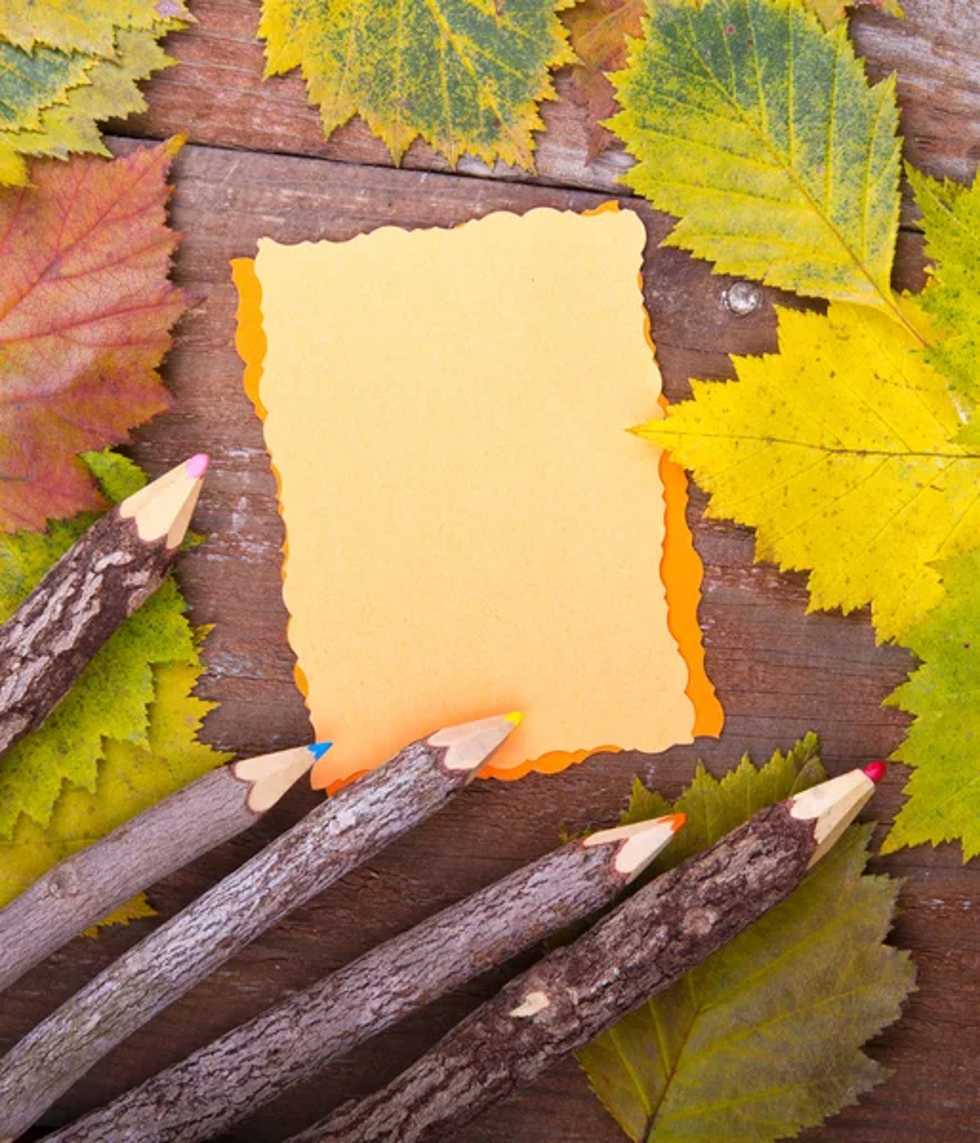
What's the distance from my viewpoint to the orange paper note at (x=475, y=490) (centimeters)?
40.4 cm
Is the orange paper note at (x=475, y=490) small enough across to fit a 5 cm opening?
No
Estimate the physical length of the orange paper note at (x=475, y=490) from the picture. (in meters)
0.140 m
